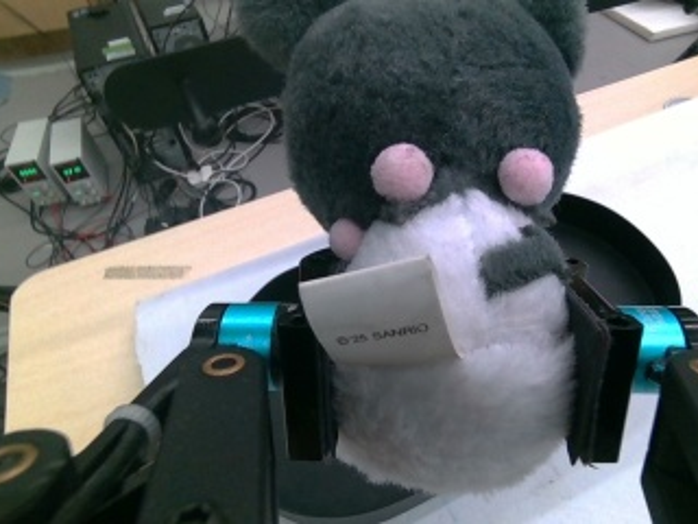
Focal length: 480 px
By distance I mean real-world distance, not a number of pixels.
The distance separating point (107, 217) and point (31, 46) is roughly 1.101 m.
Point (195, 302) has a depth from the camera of 0.344 m.
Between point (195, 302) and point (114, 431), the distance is 0.289 m.
